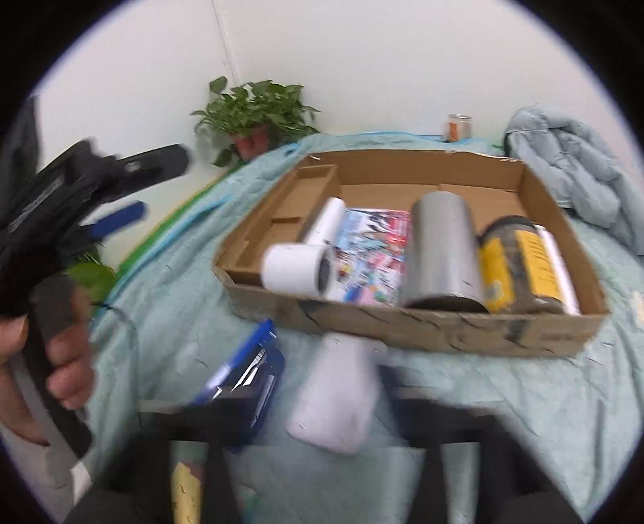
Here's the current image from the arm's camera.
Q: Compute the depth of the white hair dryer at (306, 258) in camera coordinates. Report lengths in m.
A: 0.219
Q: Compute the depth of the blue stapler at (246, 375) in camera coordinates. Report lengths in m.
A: 0.215
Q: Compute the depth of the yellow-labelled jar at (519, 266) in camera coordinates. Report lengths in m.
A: 0.164
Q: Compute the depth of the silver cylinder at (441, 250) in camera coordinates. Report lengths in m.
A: 0.199
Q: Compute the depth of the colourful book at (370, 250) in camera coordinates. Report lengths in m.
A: 0.289
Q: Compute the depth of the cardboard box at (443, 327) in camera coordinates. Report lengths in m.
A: 0.185
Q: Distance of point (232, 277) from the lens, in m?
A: 0.274
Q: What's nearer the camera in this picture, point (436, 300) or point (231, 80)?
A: point (436, 300)
